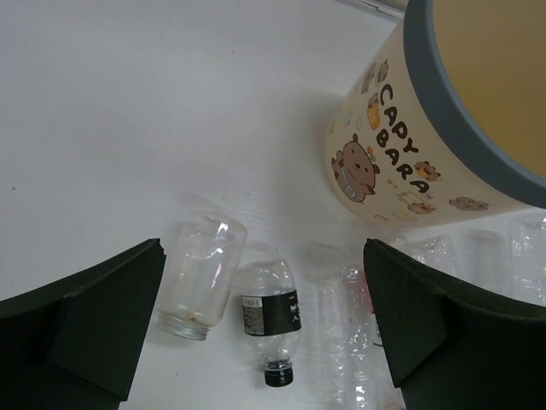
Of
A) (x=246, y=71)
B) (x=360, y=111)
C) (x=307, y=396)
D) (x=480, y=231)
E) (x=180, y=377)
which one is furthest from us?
(x=480, y=231)

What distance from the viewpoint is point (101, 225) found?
0.381m

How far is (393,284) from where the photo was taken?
0.114 metres

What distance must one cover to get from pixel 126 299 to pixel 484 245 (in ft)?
1.752

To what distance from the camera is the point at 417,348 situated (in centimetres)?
9.6

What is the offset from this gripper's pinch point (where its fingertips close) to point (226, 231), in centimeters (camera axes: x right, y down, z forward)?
(-5.0, 0.8, 23.1)

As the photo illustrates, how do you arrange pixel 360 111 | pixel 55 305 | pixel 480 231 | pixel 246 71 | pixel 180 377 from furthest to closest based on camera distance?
pixel 480 231
pixel 246 71
pixel 180 377
pixel 360 111
pixel 55 305

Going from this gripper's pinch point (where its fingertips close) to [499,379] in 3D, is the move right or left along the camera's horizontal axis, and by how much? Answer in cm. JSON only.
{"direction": "right", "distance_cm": 4.9}

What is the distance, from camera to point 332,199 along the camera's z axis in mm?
457

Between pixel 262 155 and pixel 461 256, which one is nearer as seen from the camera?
pixel 262 155

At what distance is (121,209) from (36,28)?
254 mm

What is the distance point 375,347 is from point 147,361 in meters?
0.276

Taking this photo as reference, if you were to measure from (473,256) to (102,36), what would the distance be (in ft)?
1.966

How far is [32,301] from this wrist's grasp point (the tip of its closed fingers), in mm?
87

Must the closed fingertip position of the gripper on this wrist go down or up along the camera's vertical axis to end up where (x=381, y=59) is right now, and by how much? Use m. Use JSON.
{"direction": "up", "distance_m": 0.154}

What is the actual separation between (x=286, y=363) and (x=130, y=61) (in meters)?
0.420

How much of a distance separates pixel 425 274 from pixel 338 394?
366 millimetres

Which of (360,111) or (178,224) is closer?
(360,111)

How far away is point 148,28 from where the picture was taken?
0.447 m

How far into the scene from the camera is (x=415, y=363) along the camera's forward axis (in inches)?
3.86

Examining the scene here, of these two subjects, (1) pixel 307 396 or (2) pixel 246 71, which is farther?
(2) pixel 246 71

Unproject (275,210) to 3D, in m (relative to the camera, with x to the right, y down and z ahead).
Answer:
(0.000, 0.001, 0.434)

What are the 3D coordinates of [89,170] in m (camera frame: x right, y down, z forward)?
(-0.219, -0.046, 0.390)

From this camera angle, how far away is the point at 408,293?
102mm

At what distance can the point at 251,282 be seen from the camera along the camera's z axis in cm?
37.5

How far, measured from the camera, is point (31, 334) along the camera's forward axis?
0.226ft

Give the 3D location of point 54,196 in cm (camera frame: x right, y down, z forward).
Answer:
(-25.1, -1.6, 37.6)
